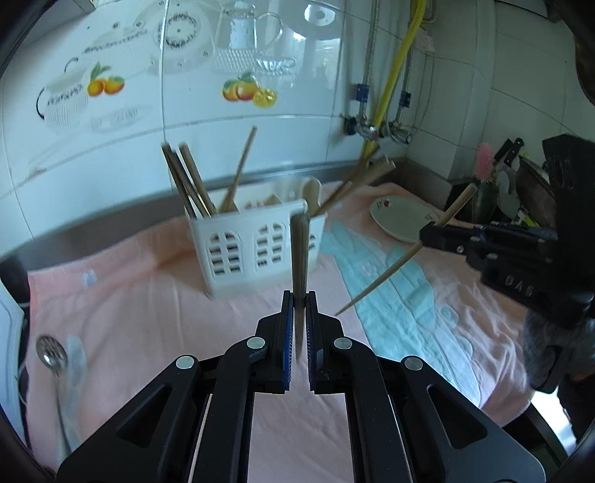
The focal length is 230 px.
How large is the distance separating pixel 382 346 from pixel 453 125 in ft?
1.925

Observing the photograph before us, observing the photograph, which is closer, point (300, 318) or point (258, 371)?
point (258, 371)

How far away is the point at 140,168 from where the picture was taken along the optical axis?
0.963 ft

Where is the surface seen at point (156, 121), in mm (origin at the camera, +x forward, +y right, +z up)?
(266, -221, 183)

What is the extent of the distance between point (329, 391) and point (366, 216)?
1.636 feet

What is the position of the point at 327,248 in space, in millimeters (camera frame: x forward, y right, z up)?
(441, 53, -17)

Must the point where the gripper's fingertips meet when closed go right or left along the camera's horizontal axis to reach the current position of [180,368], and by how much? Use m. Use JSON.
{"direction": "left", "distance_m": 0.037}

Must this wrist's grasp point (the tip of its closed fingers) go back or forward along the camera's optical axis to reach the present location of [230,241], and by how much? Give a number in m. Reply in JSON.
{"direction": "forward", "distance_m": 0.141}

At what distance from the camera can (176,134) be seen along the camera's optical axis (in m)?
0.299

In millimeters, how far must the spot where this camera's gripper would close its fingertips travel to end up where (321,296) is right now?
225

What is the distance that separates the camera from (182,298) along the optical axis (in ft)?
1.016

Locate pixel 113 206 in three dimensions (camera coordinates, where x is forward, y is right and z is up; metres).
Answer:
(0.291, -0.318, 0.057)

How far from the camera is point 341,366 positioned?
0.068m

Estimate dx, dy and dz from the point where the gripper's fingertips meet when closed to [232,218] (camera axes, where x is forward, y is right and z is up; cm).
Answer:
(12.2, -7.7, 5.9)

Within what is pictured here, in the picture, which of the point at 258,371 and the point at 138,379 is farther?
the point at 138,379

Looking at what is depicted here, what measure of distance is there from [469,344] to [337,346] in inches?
14.04

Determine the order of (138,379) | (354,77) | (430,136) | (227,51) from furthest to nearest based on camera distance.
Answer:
(430,136) → (354,77) → (227,51) → (138,379)

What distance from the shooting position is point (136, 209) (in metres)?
0.305

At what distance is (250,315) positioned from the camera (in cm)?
30.7

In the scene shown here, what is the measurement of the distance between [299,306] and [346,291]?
0.254m

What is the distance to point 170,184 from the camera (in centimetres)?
34.2

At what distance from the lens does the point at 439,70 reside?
0.419 metres

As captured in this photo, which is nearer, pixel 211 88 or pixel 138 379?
pixel 138 379

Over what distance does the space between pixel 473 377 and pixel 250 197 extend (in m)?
0.441

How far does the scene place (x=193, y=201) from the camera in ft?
0.696

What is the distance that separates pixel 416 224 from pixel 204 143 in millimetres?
504

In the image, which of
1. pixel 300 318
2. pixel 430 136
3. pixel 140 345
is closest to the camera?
pixel 300 318
